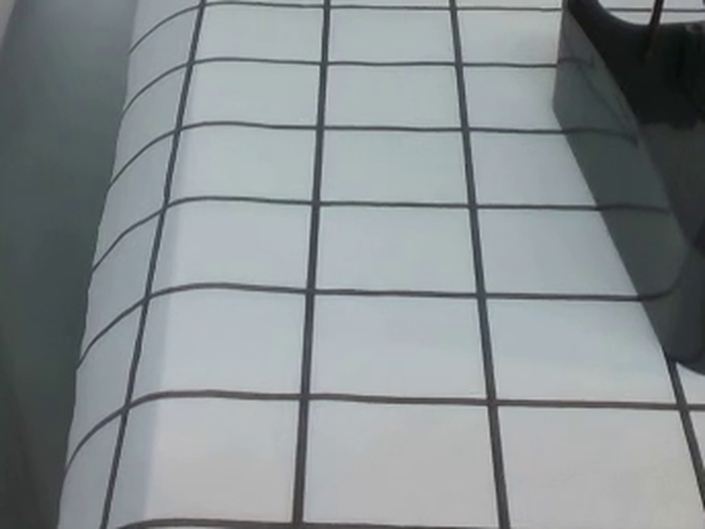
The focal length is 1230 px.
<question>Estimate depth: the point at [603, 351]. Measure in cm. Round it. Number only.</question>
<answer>36</answer>
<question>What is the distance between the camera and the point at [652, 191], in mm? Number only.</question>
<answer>362</answer>
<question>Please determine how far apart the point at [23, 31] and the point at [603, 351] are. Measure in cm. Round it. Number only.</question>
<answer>38</answer>
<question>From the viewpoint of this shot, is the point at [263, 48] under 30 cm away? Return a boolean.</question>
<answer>false</answer>
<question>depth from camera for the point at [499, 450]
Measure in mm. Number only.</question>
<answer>336</answer>
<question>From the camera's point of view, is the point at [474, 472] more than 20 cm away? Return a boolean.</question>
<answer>true</answer>
